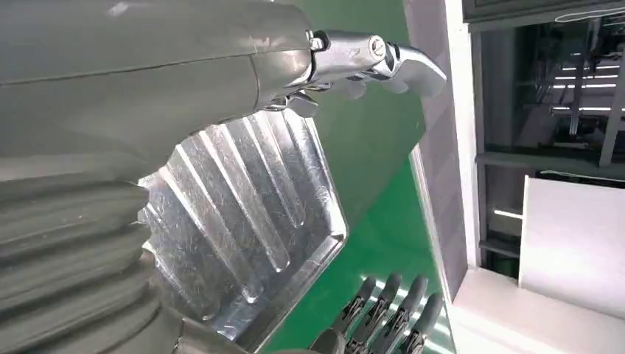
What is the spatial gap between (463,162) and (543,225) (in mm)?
670

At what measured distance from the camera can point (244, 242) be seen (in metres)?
0.293

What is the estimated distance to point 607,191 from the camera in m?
1.776

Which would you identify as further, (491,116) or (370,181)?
(491,116)

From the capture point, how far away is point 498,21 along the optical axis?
6.295 ft

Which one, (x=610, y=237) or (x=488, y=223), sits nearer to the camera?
(x=610, y=237)

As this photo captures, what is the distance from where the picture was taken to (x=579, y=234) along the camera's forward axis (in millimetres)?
1951

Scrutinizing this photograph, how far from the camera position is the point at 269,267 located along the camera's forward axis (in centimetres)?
31.9

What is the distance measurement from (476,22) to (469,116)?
62.1cm

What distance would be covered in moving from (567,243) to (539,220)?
211 mm

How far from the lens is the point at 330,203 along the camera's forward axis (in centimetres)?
36.7

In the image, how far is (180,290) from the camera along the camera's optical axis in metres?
0.249

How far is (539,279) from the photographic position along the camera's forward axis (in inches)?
88.39

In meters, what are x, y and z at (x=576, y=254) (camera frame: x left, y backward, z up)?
(-1.670, -2.013, -0.492)

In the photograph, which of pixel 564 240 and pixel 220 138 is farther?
pixel 564 240

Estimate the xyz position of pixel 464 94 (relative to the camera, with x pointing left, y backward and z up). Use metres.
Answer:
(-1.041, -2.228, 0.589)

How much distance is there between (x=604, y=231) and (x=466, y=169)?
0.889 m
